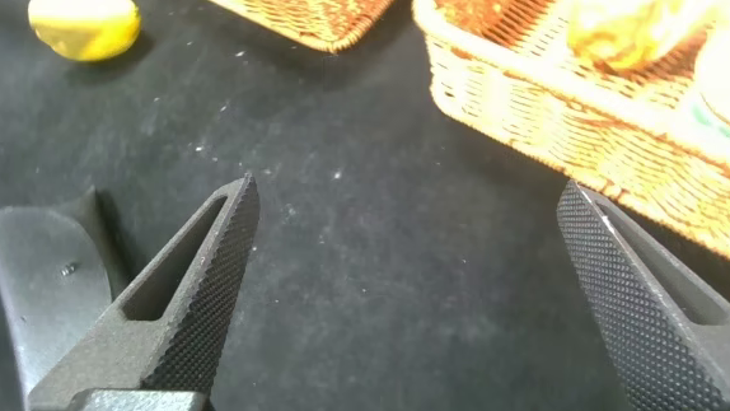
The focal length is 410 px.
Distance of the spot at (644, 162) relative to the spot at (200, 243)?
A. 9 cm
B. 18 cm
B

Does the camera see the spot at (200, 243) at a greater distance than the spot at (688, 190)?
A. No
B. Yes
A

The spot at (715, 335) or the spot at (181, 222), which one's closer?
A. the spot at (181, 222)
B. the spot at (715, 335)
B

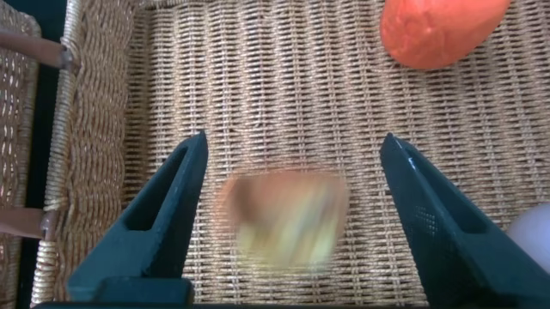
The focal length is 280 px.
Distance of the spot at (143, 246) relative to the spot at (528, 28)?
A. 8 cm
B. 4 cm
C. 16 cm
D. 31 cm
D

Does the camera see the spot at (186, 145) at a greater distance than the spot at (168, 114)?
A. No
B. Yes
A

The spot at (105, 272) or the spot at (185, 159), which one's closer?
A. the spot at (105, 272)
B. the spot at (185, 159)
A

